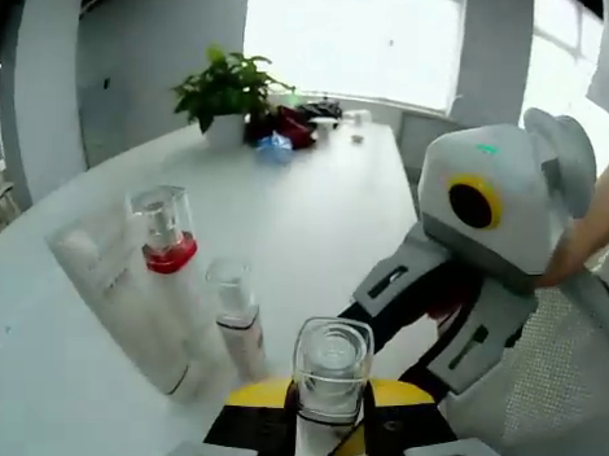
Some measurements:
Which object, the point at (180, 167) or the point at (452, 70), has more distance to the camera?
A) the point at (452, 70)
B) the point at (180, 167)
A)
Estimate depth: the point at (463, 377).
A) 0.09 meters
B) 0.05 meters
A)
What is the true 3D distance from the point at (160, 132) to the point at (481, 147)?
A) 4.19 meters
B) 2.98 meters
B)
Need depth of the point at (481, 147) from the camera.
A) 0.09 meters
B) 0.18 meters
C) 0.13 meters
A)
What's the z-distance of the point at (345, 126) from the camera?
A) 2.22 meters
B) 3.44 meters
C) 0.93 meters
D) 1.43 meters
D)
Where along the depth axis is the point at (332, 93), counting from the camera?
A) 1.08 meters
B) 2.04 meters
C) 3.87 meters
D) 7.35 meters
B)
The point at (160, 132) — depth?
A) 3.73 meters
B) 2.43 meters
B)
